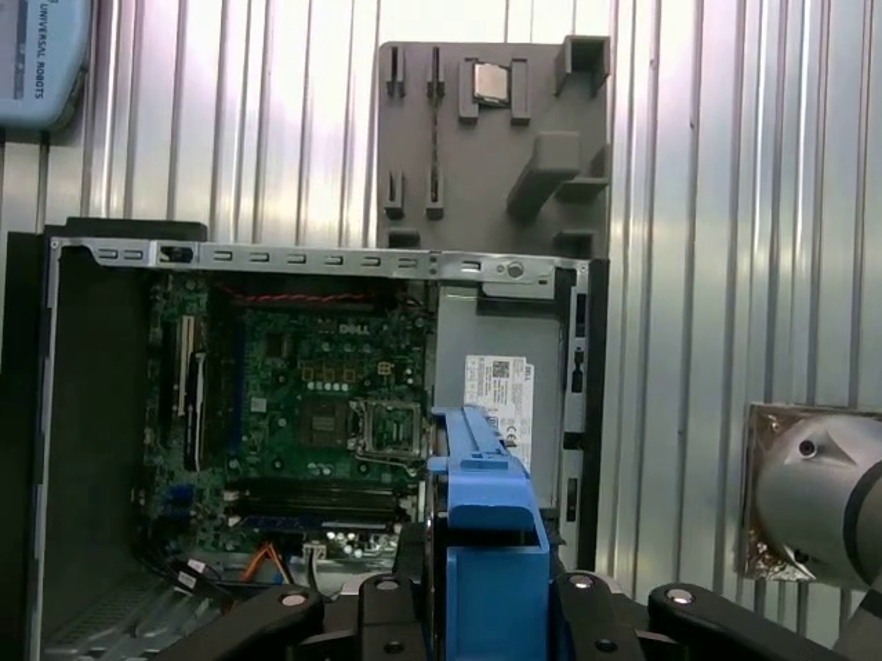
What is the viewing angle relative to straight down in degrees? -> 1
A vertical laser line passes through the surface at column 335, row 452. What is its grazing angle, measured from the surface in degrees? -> 87
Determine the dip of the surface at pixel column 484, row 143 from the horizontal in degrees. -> 1
